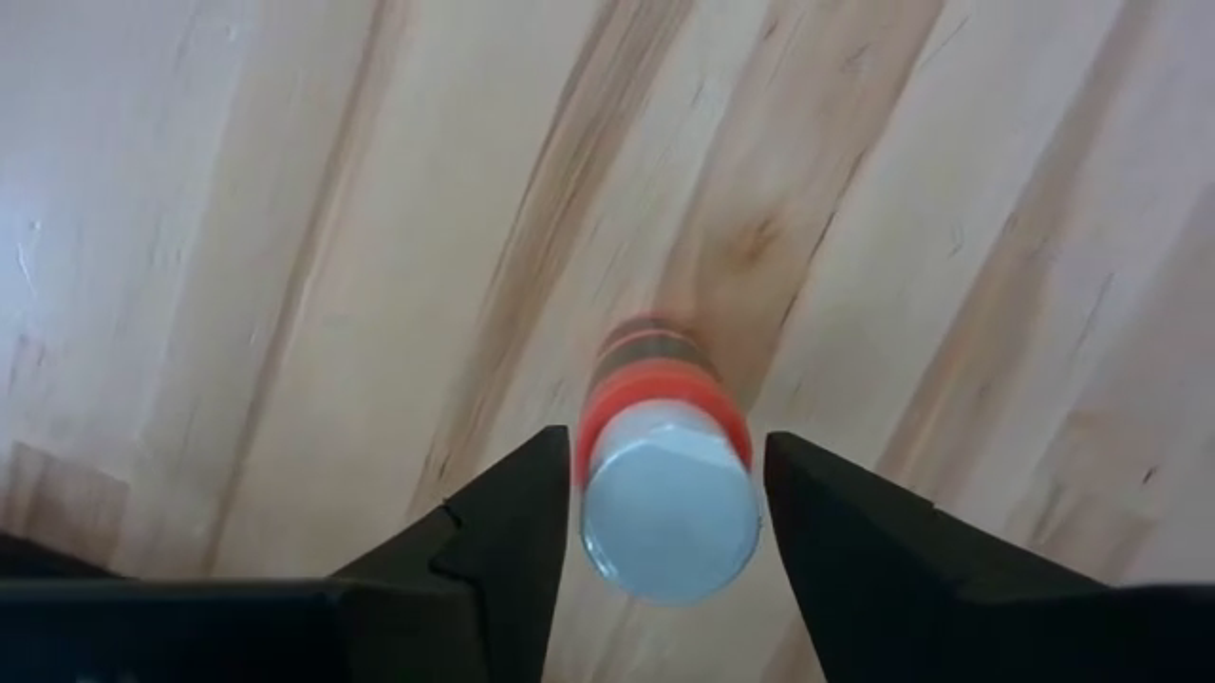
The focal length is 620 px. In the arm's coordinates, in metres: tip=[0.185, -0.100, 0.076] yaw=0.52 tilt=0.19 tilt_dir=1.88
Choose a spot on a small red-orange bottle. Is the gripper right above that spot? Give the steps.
Small red-orange bottle: at (665, 498)
Going straight down, the gripper lands at: (669, 454)
Error right in the picture ≈ -0.003 m
Error up in the picture ≈ 0.001 m
Picture right, in the arm's axes = (cos(yaw), sin(yaw)) = (cos(0.52), sin(0.52)) = (0.868, 0.497)
Picture up, in the arm's axes = (-sin(yaw), cos(yaw)) = (-0.497, 0.868)
Move = error right × picture right + error up × picture up = -0.003 × (0.868, 0.497) + 0.001 × (-0.497, 0.868) = (-0.003, -0.001) m
Target = tip + move = (0.185, -0.100) + (-0.003, -0.001) = (0.182, -0.101) m
Length of the move = √((-0.003)² + (-0.001)²) = 0.003 m
Lined up (within 0.02 m)? 0.003 < 0.02, so yes
